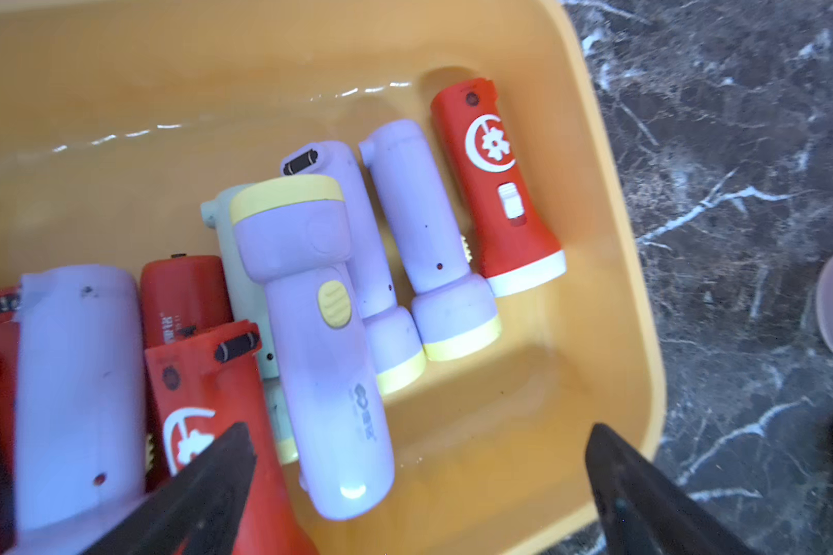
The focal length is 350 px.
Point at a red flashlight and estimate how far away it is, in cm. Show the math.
Pixel: (523, 260)
Edges: (449, 87), (532, 287)
Span in the image = √((532 - 449)² + (287 - 87)²) = 217 px
Actual span ≈ 11.3 cm
Distance = focal length × actual span / span in the image = 350 × 11.3 / 217 = 18.2 cm
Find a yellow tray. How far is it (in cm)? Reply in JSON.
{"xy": [125, 94], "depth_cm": 16.5}
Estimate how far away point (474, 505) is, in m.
0.169
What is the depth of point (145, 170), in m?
0.182
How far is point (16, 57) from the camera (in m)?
0.133
